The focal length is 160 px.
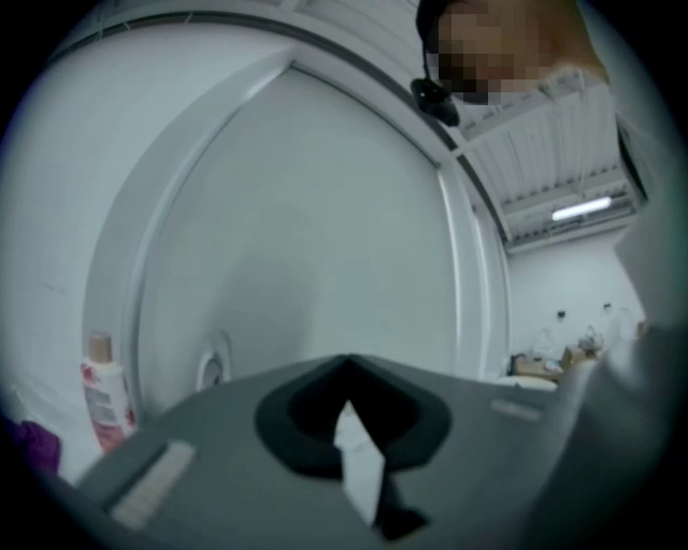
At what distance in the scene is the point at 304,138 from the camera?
0.508 meters

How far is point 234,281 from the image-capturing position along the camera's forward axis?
33.0cm

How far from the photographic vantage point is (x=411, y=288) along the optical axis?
2.239 feet

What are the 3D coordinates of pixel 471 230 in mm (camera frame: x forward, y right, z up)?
(1024, 950, 341)

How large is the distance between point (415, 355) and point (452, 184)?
143.7 cm

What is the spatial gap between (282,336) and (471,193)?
243.0 centimetres

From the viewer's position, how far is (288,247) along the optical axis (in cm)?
41.5

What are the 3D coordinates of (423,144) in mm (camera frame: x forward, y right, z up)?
(1134, 691, 1174)

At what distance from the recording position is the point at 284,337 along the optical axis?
0.368 m

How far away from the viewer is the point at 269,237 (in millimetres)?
391

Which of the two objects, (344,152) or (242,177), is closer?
(242,177)

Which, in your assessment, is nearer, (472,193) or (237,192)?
(237,192)

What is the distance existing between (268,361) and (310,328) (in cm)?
13.2

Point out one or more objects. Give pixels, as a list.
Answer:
- pink bottle (103, 393)

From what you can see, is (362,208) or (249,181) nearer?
(249,181)

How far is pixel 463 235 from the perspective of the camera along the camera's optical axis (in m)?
1.063

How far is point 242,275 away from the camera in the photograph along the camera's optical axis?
1.121ft

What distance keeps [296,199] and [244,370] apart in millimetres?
476
